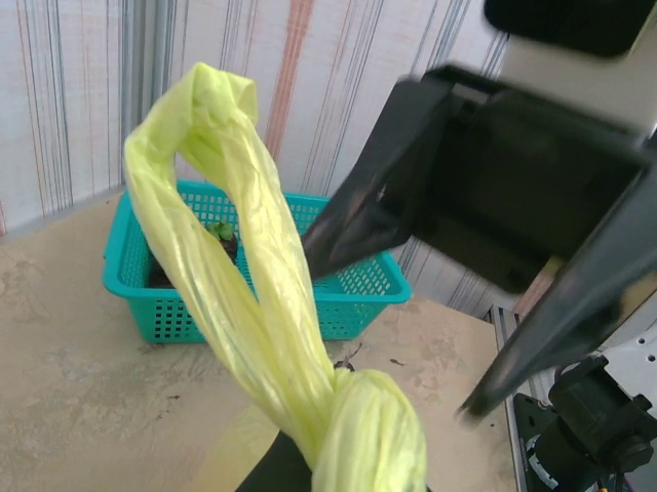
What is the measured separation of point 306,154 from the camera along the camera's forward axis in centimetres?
71.0

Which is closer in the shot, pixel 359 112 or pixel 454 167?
pixel 454 167

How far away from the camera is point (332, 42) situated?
24.52 inches

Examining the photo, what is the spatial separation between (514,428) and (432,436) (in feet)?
0.393

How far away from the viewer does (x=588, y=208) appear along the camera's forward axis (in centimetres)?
12.1

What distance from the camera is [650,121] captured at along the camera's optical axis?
0.122 metres

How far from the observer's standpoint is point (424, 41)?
1.934 feet

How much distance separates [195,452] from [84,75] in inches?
22.67

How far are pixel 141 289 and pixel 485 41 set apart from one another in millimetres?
559

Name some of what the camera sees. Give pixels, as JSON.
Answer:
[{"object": "bunched knot", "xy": [372, 436]}, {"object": "teal mesh basket", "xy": [349, 297]}, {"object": "handles", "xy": [273, 251]}]

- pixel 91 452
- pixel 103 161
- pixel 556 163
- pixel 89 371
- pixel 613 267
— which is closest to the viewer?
pixel 613 267

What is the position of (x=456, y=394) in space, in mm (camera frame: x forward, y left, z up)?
(523, -173, -198)

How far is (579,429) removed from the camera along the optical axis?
1.257 feet

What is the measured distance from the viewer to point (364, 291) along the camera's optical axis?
1.909 feet

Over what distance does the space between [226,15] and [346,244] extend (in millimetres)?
659

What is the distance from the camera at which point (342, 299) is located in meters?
0.454

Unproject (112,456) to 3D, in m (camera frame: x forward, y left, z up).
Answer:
(0.351, 0.188, -0.189)

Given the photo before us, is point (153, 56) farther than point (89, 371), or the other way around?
point (153, 56)
